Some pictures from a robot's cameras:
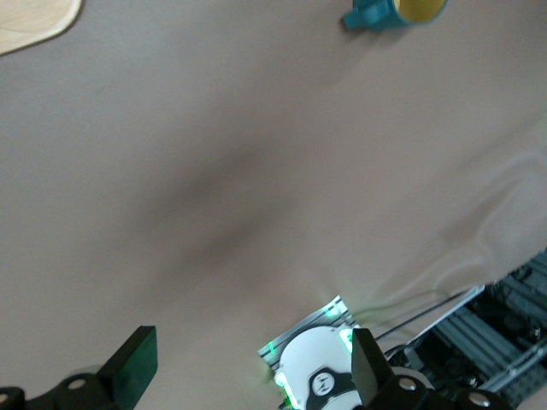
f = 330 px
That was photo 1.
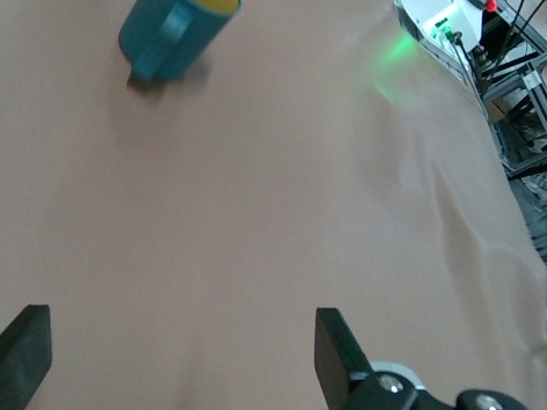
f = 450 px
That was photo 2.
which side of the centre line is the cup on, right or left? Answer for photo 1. right
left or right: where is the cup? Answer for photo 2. left
